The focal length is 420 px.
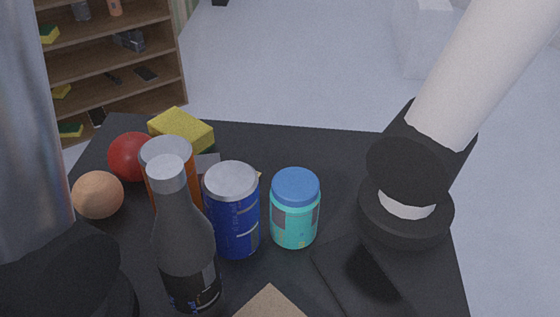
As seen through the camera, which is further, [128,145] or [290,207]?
[128,145]

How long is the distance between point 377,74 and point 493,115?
0.645m

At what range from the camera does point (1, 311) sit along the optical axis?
0.339 meters

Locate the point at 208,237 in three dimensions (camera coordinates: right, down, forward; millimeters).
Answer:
(-67, 74, 389)

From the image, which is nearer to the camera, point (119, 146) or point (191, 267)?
point (191, 267)

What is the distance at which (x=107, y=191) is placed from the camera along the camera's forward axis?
1.805ft

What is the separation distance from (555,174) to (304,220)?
1.749 m

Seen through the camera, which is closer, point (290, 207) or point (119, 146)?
point (290, 207)

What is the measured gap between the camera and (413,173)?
18.57 inches

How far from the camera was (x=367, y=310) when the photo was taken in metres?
0.482

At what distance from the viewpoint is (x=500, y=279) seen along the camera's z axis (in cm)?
143.3

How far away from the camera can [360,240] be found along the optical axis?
0.556 m

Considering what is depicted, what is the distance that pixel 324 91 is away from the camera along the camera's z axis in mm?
2253

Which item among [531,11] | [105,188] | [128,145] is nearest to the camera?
[531,11]

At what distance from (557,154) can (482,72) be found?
6.144ft

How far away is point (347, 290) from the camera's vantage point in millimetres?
500

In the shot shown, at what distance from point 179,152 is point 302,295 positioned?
0.229 m

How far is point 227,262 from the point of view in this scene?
0.536m

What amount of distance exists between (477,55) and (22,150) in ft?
1.236

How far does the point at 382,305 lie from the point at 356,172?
0.746ft

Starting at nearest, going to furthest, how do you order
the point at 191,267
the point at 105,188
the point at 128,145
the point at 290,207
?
the point at 191,267, the point at 290,207, the point at 105,188, the point at 128,145

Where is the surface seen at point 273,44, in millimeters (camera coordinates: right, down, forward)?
(-40, -720, 2628)

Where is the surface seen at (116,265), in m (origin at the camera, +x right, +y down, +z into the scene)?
(-0.159, 0.104, 0.405)
